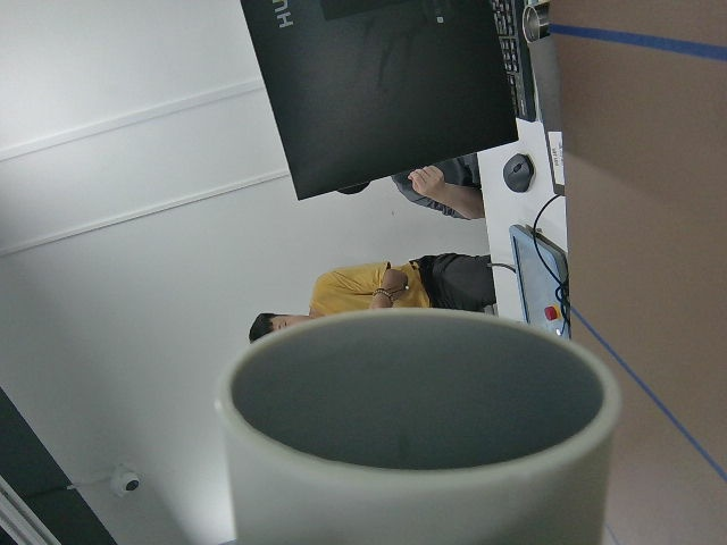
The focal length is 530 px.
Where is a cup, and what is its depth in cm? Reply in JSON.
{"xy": [398, 426], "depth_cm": 14.8}
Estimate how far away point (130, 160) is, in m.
2.43
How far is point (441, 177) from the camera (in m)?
1.55
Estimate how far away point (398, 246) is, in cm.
282.7
